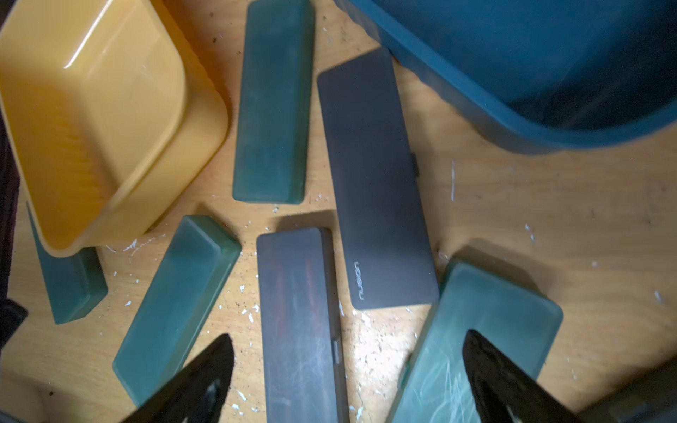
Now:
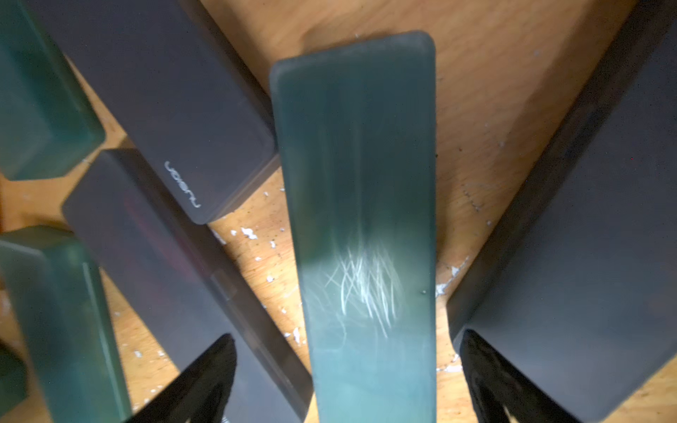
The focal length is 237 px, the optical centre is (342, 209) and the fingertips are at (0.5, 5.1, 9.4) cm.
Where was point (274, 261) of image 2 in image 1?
[373, 350]
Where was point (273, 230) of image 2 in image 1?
[385, 329]
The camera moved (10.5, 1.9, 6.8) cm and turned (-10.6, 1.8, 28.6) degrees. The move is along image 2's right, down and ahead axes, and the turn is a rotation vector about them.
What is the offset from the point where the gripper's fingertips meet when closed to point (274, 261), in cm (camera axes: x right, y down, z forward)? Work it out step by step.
Same point in image 1: (373, 350)
Lens distortion: small
With the camera's turn undone = (373, 350) rotated by (10.6, -1.8, -28.6) degrees = (412, 270)
Shift in x = 412 − 274 = 138 px
Pixels from centre = 412 − 342 = 70 px
Depth = (focal length × move right − pixels from centre × move ahead) / shift = (237 × 10.5 − 70 × 6.8) / 138 = (2488.5 − 476) / 138 = 2012.5 / 138 = 14.6 cm
Right of the camera ≈ -4.2 cm
Down from the camera ≈ 3.0 cm
Offset = (right, down, depth) − fingertips = (-4.2, 3.0, 14.6) − (0.5, 5.1, 9.4) = (-4.7, -2.1, 5.2) cm
Between the fingers? no
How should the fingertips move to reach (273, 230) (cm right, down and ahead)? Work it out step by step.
Same point in image 1: (385, 329)
Lens distortion: small
With the camera's turn undone = (385, 329) rotated by (10.6, -1.8, -28.6) degrees = (413, 249)
Shift in x = 413 − 273 = 140 px
Pixels from centre = 413 − 342 = 71 px
Depth = (focal length × move right − pixels from centre × move ahead) / shift = (237 × 10.5 − 71 × 6.8) / 140 = (2488.5 − 482.8) / 140 = 2005.7 / 140 = 14.3 cm
Right of the camera = (x − centre x) × depth / focal length = (273 − 342) × 14.3 / 237 = -4.2 cm
Down from the camera = (y − centre y) × depth / focal length = (230 − 209) × 14.3 / 237 = 1.3 cm
Offset = (right, down, depth) − fingertips = (-4.2, 1.3, 14.3) − (0.5, 5.1, 9.4) = (-4.7, -3.8, 4.9) cm
Between the fingers? no
